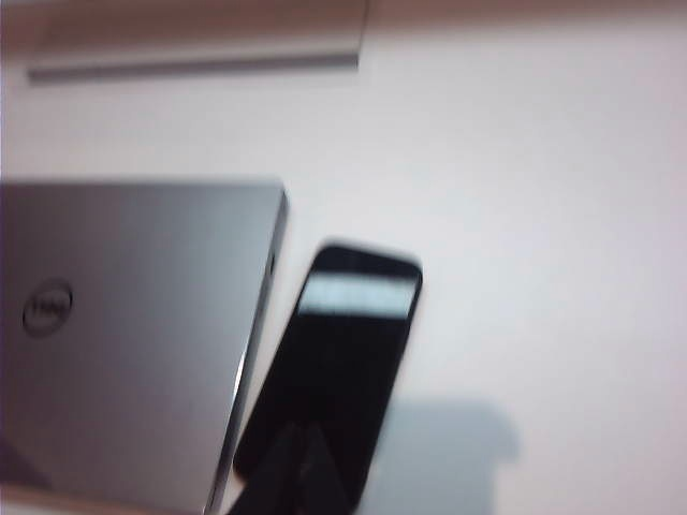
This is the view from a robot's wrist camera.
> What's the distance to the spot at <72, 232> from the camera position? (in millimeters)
about 392 mm
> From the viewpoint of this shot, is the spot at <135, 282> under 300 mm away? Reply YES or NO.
NO
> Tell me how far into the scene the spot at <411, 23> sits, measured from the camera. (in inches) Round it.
about 18 in
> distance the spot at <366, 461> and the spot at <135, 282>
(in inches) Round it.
about 8 in
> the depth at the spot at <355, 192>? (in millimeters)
about 385 mm
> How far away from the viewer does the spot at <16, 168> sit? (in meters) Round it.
about 0.47 m
